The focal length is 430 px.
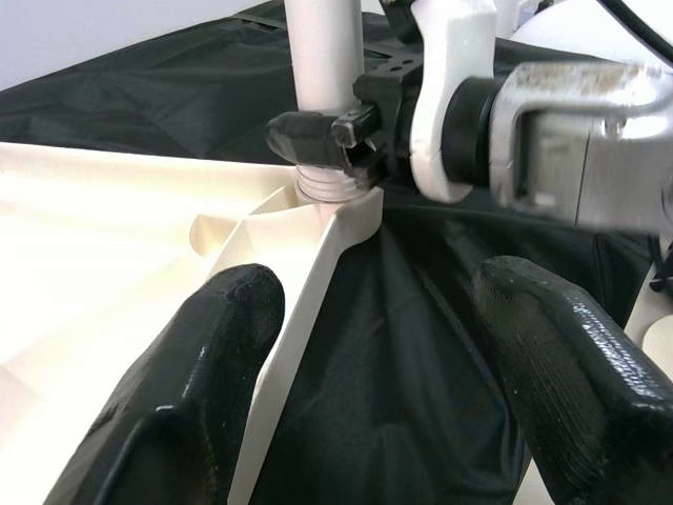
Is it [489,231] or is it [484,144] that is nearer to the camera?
[484,144]

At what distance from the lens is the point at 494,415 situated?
0.202 metres

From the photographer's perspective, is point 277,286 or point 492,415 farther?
point 492,415

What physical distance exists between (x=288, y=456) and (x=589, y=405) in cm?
15.4

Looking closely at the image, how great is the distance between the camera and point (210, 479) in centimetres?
6.5

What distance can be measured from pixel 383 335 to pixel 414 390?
0.112ft

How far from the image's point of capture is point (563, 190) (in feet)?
0.497

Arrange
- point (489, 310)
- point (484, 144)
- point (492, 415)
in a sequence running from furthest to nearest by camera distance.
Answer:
point (492, 415) > point (484, 144) > point (489, 310)

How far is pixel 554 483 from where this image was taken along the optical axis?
0.068m

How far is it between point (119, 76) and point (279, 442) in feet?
1.339

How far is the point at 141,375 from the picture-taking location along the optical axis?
6.1 centimetres

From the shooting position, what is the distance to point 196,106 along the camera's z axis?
392mm

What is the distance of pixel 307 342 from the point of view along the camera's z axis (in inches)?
8.83

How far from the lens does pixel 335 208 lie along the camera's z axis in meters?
0.235

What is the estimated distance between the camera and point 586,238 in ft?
0.872

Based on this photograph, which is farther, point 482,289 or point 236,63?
point 236,63

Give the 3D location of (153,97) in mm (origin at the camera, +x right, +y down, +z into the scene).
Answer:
(-177, -146, 408)

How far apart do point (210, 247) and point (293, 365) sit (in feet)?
0.300

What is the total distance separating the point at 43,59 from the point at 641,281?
54.4 centimetres

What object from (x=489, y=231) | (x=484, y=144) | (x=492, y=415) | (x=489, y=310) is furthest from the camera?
(x=489, y=231)

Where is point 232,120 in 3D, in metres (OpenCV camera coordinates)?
(-0.092, -0.113, 0.372)

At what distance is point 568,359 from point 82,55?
543mm

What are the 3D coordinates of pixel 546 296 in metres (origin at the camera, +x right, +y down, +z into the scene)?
(0.035, 0.007, 0.074)
